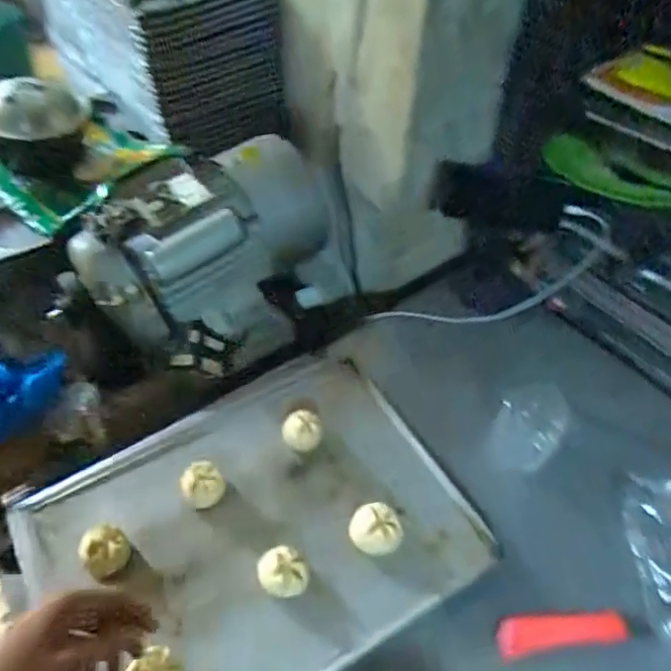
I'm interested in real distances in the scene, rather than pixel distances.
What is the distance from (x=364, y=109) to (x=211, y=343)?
1.624 feet

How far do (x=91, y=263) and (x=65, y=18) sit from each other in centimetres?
73.3

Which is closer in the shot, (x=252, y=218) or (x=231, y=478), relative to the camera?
(x=231, y=478)

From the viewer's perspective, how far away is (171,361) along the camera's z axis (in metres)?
0.80

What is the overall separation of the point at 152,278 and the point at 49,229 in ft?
0.65

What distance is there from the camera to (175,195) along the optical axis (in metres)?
0.79

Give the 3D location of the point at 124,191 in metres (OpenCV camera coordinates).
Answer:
(-0.305, -0.208, 0.797)

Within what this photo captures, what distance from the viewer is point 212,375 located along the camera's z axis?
2.676 ft

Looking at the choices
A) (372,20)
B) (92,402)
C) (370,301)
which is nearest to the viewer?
(372,20)

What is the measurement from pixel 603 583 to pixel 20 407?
75.5 centimetres

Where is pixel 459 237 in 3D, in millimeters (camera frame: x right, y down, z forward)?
(218, -173, 967)

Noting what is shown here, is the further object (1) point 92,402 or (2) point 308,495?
(1) point 92,402

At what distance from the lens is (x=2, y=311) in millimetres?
805

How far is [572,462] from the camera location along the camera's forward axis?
3.022 feet

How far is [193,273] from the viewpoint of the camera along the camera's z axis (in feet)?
2.55

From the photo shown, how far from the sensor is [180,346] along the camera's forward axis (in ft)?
2.61

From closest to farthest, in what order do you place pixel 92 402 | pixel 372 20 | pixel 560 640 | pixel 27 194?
pixel 560 640 < pixel 372 20 < pixel 92 402 < pixel 27 194

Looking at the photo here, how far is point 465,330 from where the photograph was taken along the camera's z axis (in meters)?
0.90

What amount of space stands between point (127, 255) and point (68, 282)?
0.387ft

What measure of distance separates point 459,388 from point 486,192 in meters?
0.33

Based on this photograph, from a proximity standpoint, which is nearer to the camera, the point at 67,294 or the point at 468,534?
the point at 468,534

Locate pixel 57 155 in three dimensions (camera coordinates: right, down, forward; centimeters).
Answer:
(-44.8, -29.0, 89.1)

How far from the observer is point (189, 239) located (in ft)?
2.41
